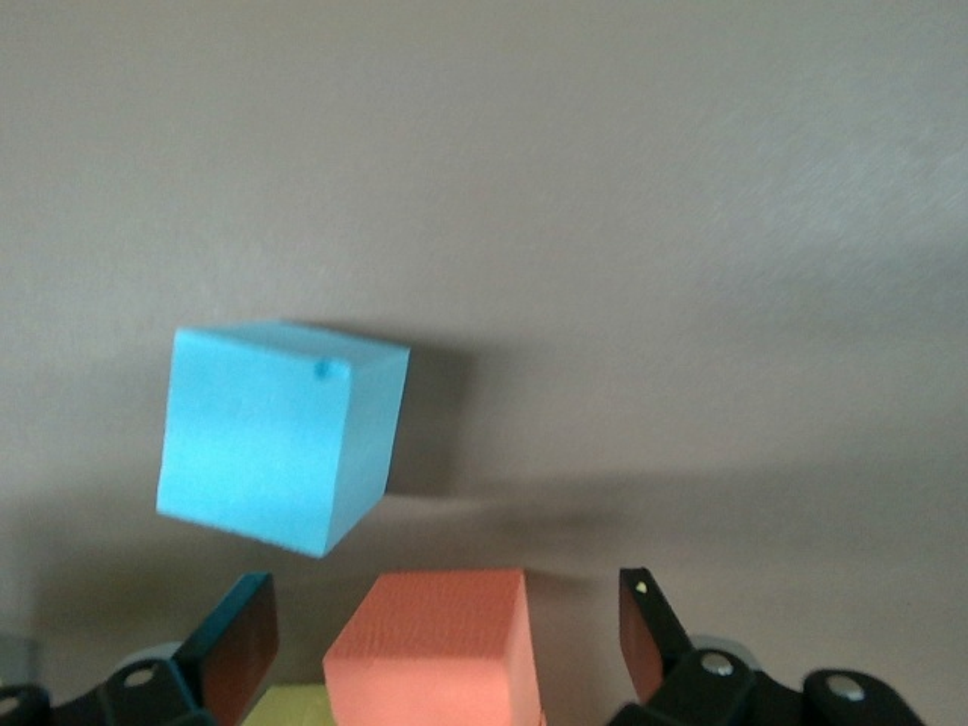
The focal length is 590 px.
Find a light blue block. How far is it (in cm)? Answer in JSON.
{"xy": [283, 409], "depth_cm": 17.4}
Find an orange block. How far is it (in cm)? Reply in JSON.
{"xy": [434, 649], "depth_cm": 17.8}
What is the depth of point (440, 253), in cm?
22.2
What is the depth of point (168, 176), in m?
0.235
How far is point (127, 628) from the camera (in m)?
0.266
